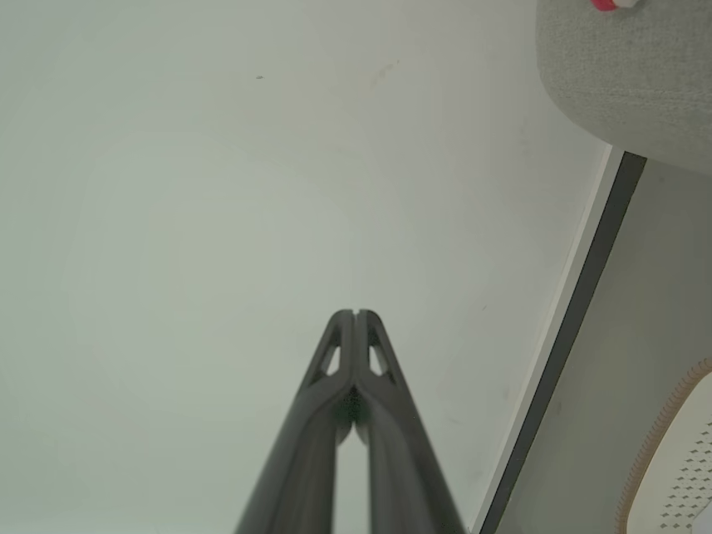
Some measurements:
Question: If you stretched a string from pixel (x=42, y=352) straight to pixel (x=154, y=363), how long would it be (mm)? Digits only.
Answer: 198

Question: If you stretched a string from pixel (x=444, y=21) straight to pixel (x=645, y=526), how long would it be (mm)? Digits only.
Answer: 645

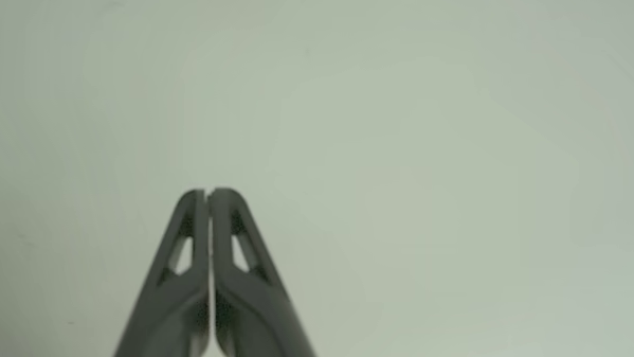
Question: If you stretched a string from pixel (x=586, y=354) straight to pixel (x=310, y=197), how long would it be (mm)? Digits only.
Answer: 625

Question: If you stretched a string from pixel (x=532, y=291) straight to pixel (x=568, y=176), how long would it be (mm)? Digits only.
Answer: 223

